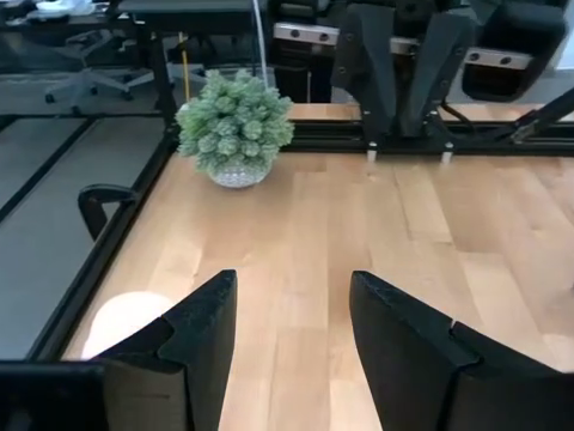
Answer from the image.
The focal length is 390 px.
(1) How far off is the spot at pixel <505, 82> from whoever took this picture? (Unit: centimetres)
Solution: approximately 28.6 centimeters
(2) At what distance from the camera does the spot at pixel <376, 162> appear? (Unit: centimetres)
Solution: approximately 58.4 centimeters
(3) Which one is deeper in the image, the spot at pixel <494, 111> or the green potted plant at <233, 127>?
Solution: the spot at pixel <494, 111>
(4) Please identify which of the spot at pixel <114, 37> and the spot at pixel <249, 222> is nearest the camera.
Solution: the spot at pixel <249, 222>
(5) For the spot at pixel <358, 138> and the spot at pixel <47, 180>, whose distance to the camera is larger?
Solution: the spot at pixel <47, 180>
